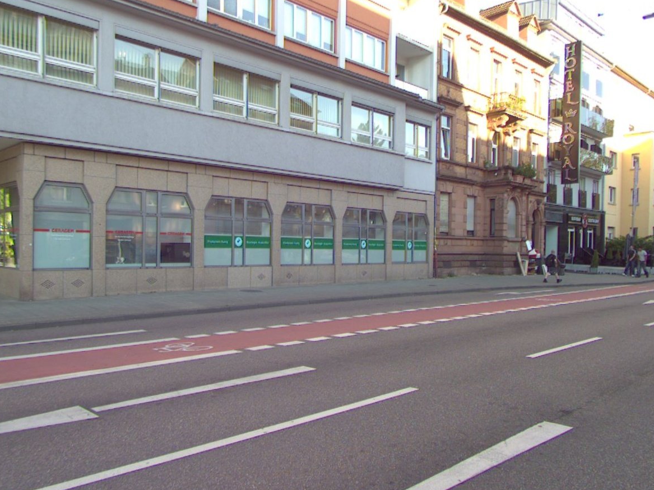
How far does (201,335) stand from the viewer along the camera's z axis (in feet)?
32.0

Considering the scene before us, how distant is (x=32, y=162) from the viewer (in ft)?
44.7

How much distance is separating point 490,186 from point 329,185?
12.9 meters

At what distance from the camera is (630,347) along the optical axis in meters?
9.39

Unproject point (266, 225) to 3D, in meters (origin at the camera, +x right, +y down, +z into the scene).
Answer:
(-2.23, -0.69, 20.22)

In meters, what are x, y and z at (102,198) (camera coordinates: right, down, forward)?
(-6.31, -1.27, 15.10)

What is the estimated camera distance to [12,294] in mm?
14129

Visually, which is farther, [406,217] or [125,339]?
[406,217]

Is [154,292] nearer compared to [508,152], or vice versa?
[154,292]

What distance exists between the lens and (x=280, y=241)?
20.1m

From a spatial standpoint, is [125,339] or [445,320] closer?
[125,339]

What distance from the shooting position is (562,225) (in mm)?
39115

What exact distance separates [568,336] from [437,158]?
1841 centimetres

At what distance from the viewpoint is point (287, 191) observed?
20.4 m

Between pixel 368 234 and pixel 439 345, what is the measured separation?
15122mm

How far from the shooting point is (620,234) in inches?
1814

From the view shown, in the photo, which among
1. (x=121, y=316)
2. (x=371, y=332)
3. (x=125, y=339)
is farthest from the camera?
(x=121, y=316)

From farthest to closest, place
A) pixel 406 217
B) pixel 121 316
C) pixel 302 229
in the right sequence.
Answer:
1. pixel 406 217
2. pixel 302 229
3. pixel 121 316

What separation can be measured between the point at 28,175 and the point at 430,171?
18.7 metres

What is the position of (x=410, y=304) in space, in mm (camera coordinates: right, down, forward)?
(2341, 1632, 16274)

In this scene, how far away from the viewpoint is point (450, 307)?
50.9 feet

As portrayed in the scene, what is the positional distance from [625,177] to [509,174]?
23.2m

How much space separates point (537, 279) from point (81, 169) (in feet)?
71.8
